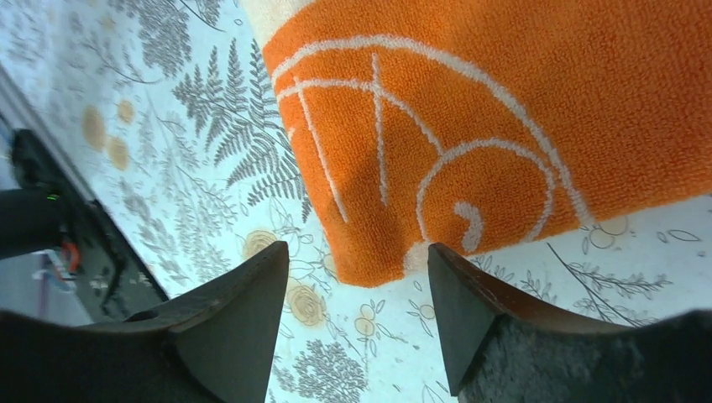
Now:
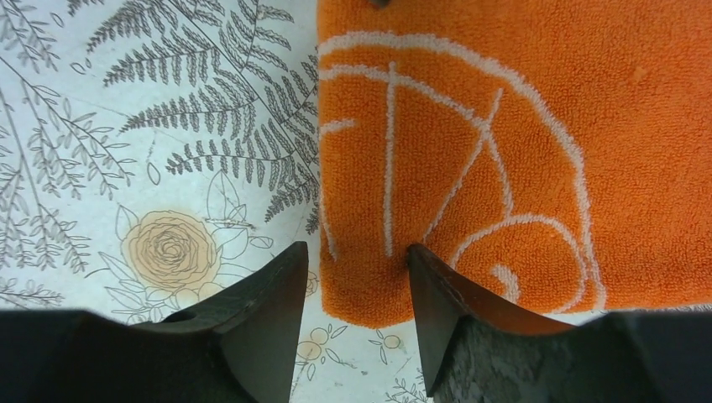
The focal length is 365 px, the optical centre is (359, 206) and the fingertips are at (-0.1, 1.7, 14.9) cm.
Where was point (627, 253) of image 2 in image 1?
[606, 144]
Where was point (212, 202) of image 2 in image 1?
[273, 218]
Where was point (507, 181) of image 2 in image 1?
[420, 122]
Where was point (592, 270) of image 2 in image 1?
[560, 177]
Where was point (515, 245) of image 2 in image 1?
[467, 178]
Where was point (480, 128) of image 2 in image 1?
[370, 89]
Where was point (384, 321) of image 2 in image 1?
[369, 278]
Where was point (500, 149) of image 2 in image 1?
[401, 98]
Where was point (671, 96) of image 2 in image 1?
out of view
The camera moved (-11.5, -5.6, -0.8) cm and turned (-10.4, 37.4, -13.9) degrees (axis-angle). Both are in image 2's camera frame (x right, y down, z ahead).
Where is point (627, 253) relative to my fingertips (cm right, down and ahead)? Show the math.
In image 1: (606, 144)
Lens distortion: small
With the camera's turn undone = (606, 144) rotated by (10.4, -37.4, 13.9) degrees = (356, 116)
Disparity in x = 356 - 627 = -271 px
Pixels from centre = 356 - 359 = -3 px
Depth = (focal length * move right - pixels from centre * move ahead) / disparity = (365 * (-11.5) - (-3) * (-0.8)) / (-271) = (-4197.5 - 2.4) / (-271) = -4199.9 / (-271) = 15.5 cm
Right of the camera ~ 11.5 cm
Down from the camera ~ 2.1 cm
From the fingertips = (right, down, depth) - fingertips = (11.5, 2.1, 15.5) - (-0.1, 1.7, 14.9) = (11.6, 0.4, 0.6) cm
If I closed now, would that point be between the fingertips? no
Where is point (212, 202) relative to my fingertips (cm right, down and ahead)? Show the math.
In image 1: (273, 218)
Lens distortion: small
With the camera's turn undone = (273, 218) rotated by (10.4, -37.4, 13.9) degrees = (-80, 63)
Disparity in x = -80 - 212 = -292 px
Pixels from centre = -80 - 359 = -439 px
Depth = (focal length * move right - pixels from centre * move ahead) / disparity = (365 * (-11.5) - (-439) * (-0.8)) / (-292) = (-4197.5 - 351.2) / (-292) = -4548.7 / (-292) = 15.6 cm
Right of the camera = (x - centre x) * depth / focal length = (212 - 359) * 15.6 / 365 = -6.3 cm
Down from the camera = (y - centre y) * depth / focal length = (202 - 206) * 15.6 / 365 = -0.2 cm
From the fingertips = (right, down, depth) - fingertips = (-6.3, -0.2, 15.6) - (-0.1, 1.7, 14.9) = (-6.2, -1.9, 0.7) cm
If I closed now, would that point be between the fingertips? no
